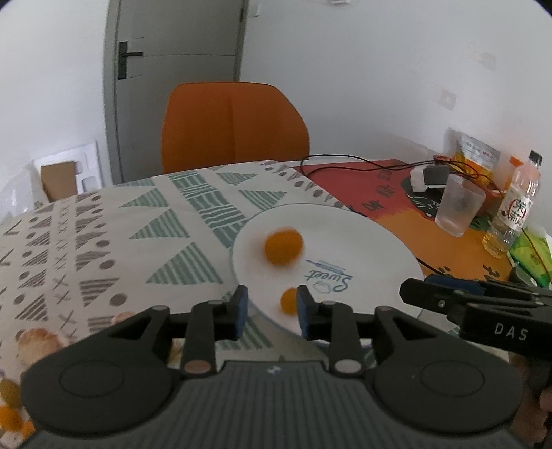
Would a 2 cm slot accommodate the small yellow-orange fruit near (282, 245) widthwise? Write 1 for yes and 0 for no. 0
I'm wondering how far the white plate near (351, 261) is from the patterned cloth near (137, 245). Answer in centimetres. About 26.1 cm.
